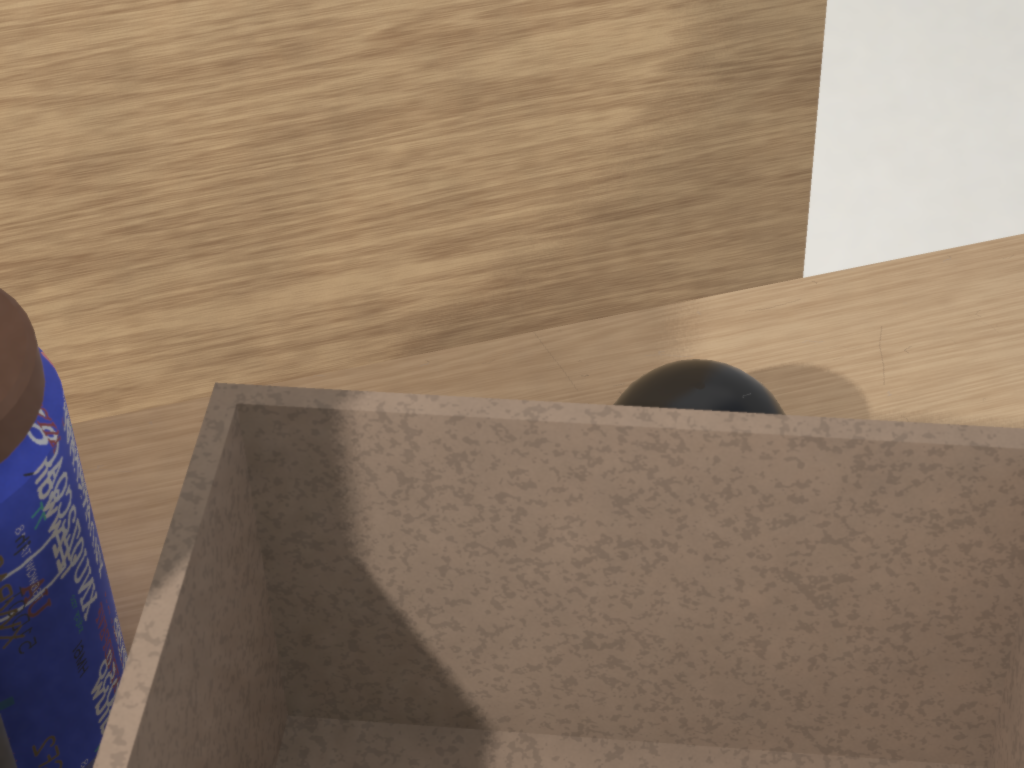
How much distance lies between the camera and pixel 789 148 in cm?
101.1

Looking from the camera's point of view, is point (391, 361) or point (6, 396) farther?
point (391, 361)

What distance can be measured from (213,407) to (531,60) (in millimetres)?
483

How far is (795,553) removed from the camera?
0.499 m

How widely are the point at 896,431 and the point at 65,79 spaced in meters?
0.512

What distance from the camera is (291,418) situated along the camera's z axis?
48.7 centimetres

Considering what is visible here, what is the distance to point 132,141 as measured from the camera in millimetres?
909

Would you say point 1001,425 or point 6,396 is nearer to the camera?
point 6,396

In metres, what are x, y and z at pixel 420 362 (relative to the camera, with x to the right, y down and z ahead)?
(-0.030, -0.007, 0.672)

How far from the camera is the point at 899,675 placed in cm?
52.5

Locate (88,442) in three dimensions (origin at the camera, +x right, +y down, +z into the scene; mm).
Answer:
(-132, 18, 650)

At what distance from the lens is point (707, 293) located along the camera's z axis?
106.0cm

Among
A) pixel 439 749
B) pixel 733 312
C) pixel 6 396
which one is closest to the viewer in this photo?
pixel 6 396

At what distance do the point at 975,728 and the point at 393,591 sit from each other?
0.154 meters

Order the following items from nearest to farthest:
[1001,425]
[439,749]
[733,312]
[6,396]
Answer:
[6,396] → [439,749] → [1001,425] → [733,312]

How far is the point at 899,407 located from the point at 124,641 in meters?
0.248

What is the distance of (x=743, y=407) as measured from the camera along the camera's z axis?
22.64 inches

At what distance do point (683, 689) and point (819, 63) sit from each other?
50.9 centimetres

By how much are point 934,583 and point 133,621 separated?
23.1 cm

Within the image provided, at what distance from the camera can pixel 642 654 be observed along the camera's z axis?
53.1cm

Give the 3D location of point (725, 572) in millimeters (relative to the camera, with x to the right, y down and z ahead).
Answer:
(52, 46, 506)

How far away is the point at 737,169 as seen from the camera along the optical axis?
1011mm
